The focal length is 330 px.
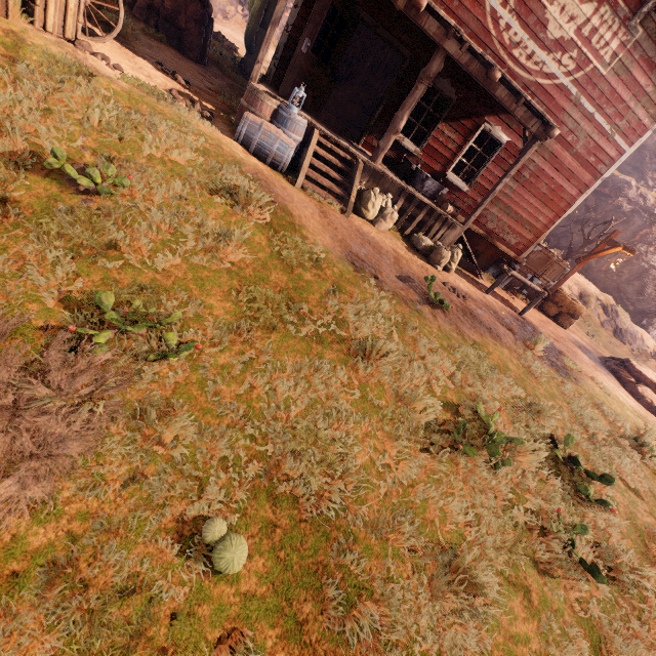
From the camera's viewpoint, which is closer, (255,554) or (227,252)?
(255,554)

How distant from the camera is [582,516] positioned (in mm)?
4109

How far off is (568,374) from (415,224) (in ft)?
17.2

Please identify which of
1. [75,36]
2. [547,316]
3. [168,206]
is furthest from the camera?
[547,316]

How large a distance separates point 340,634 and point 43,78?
6314 millimetres

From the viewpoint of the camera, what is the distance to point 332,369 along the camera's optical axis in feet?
11.8

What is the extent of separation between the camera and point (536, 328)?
9859mm

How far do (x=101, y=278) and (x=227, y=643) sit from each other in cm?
304

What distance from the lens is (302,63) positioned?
7.21 meters

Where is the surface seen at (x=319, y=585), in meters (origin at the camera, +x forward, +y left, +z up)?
(2.43, 0.06, -1.91)

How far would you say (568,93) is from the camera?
881 cm

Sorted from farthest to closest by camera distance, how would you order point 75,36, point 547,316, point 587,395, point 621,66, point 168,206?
1. point 547,316
2. point 621,66
3. point 587,395
4. point 75,36
5. point 168,206

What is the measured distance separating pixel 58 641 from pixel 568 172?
13790 millimetres

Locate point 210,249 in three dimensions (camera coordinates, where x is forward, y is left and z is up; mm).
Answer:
(3725, 1333, 890)

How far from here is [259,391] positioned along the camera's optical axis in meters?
3.16

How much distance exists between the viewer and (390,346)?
13.3 ft

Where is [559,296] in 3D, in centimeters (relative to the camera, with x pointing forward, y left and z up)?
(1239, -873, 118)

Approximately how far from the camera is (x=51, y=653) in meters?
1.71

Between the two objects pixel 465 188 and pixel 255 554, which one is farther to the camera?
pixel 465 188

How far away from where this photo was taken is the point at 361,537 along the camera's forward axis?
276 centimetres

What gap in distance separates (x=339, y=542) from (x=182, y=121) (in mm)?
5600

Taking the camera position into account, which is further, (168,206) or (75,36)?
(75,36)

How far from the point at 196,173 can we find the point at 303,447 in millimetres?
3787
